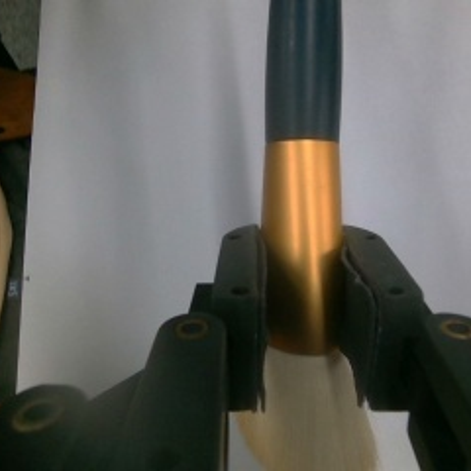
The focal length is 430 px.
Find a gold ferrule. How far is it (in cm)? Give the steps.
Location: (303, 181)
Edges: (301, 140), (301, 352)
Size in pixels = 352 − 140 = 212 px
Physical size ≈ 3.9 cm
Depth = focal length × physical size ÷ size in pixels = 430 × 3.9 ÷ 212 = 7.9 cm
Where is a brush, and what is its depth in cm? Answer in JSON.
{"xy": [309, 434], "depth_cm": 7.7}
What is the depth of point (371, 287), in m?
0.071
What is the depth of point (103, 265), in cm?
19.8
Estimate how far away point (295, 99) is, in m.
0.078
